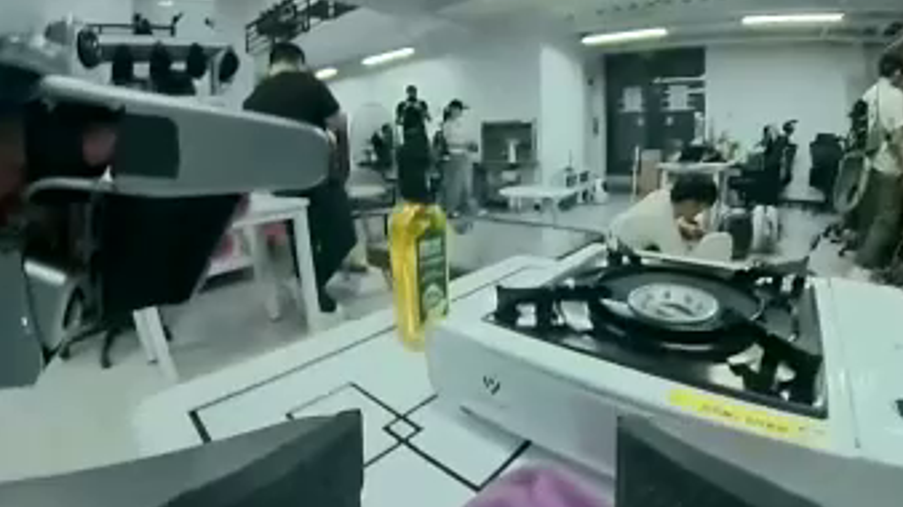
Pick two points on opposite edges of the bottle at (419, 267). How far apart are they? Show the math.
Physical size ≈ 21.1 cm
Edge pixels: (419, 140), (419, 348)
Apparent size = 348 - 140 = 208 px
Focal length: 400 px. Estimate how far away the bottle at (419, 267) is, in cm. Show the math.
Depth = focal length × physical size / apparent size = 400 × 21.1 / 208 = 40.6 cm
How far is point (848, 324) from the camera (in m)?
0.227
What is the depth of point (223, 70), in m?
2.609
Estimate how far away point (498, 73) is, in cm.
512.3
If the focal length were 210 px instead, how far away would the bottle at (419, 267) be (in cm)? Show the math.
Depth = focal length × physical size / apparent size = 210 × 21.1 / 208 = 21.3 cm
